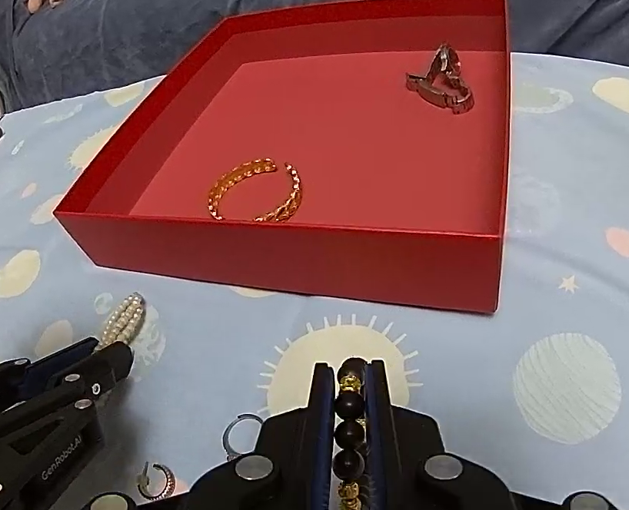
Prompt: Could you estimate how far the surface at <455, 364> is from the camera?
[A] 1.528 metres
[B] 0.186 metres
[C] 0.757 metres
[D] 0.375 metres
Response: B

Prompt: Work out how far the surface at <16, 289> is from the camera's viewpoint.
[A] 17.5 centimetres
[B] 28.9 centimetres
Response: B

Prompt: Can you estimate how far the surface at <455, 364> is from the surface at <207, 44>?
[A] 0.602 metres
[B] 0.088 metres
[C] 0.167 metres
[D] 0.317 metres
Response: D

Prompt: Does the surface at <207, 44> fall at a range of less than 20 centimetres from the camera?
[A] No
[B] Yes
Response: A

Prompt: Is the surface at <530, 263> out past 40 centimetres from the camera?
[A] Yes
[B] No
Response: B

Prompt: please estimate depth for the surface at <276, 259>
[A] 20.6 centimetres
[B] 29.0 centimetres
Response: A

